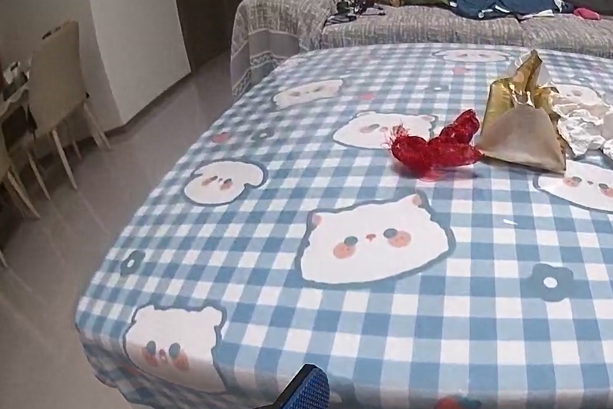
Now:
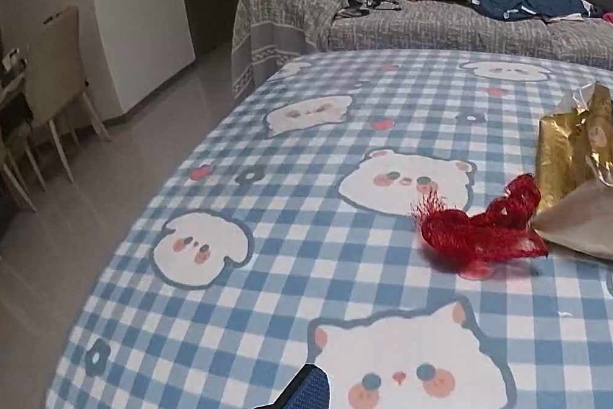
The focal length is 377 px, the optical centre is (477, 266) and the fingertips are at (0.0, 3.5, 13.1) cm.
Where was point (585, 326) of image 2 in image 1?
[512, 206]
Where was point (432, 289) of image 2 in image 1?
[399, 187]
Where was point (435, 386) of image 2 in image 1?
[396, 241]
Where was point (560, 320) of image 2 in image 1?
[493, 202]
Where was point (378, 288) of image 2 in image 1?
[360, 189]
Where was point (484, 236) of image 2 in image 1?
[437, 151]
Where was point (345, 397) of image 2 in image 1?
[330, 252]
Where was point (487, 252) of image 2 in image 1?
[438, 161]
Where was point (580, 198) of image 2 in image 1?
[506, 121]
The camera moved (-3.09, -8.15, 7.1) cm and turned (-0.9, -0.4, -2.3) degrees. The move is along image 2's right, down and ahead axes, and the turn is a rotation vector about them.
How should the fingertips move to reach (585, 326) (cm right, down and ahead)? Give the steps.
Match in image 1: (512, 206)
Lens distortion: small
Corrected for the turn = (512, 206) rotated by (0.9, 0.4, 2.3) degrees = (517, 201)
Shift in y = 201 - 326 = -125 px
Pixels from centre = 201 - 266 = -65 px
Depth = (focal length × move down - pixels from centre × move ahead) / shift = (377 × (-8.15) - (-65) × 7.1) / (-125) = (-3072.55 - (-461.5)) / (-125) = -2611.05 / (-125) = 20.9 cm
Right of the camera ≈ 6.3 cm
Down from the camera ≈ 3.5 cm
Offset = (right, down, depth) - fingertips = (6.3, 3.5, 20.9) - (0.0, 3.5, 13.1) = (6.3, 0.0, 7.8) cm
Between the fingers? no
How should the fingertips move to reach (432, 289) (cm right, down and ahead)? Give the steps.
Match in image 1: (399, 187)
Lens distortion: small
Corrected for the turn = (399, 187) rotated by (0.9, 0.4, 2.3) degrees = (405, 178)
Shift in y = 178 - 289 = -111 px
Pixels from centre = 178 - 266 = -88 px
Depth = (focal length × move down - pixels from centre × move ahead) / shift = (377 × (-8.15) - (-88) × 7.1) / (-111) = (-3072.55 - (-624.8)) / (-111) = -2447.75 / (-111) = 22.1 cm
Right of the camera = (x - centre x) × depth / focal length = (432 - 477) × 22.1 / 377 = -2.6 cm
Down from the camera = (y - centre y) × depth / focal length = (289 - 266) × 22.1 / 377 = 1.3 cm
Offset = (right, down, depth) - fingertips = (-2.6, 1.3, 22.1) - (0.0, 3.5, 13.1) = (-2.6, -2.2, 9.0) cm
Between the fingers? no
